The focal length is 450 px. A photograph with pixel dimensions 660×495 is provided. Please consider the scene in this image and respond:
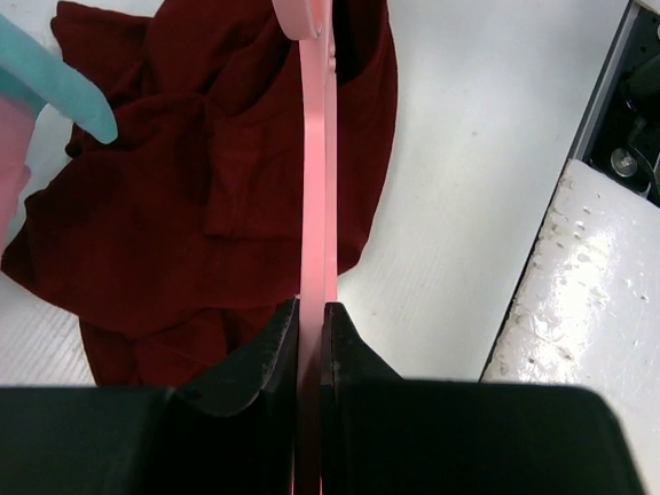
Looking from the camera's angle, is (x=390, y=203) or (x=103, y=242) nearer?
(x=103, y=242)

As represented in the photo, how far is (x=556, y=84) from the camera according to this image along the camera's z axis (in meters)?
0.444

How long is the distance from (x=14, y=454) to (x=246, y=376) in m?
0.055

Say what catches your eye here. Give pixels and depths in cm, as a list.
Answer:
- pink bar [317,185]: 13.7 cm
- t-shirt [195,207]: 29.8 cm

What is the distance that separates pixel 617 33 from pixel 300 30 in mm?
497

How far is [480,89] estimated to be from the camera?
0.426m

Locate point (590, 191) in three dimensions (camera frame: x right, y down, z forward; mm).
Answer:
(250, -53, 429)

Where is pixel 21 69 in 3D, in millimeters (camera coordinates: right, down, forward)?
(-116, -67, 167)

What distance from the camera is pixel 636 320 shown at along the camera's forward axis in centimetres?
41.3

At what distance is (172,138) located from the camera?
315 mm

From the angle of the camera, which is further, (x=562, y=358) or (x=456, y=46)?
(x=456, y=46)

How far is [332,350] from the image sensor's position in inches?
3.93

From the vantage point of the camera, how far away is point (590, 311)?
40.5cm

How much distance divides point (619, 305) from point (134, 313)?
16.33 inches

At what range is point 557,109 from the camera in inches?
17.27

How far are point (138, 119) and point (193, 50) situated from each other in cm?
7.5

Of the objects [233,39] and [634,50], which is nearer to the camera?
[233,39]

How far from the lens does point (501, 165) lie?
1.363 ft
